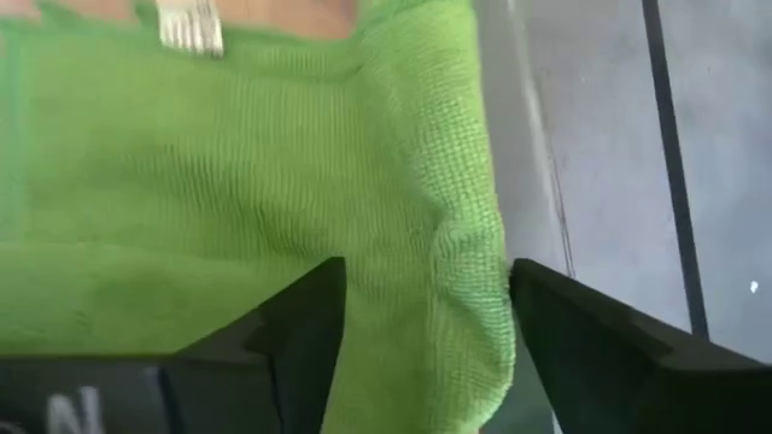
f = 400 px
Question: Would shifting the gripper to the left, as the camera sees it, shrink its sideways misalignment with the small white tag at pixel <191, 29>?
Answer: yes

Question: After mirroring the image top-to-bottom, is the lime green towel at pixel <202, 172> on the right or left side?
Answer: left

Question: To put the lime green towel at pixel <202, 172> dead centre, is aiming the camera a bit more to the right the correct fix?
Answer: no

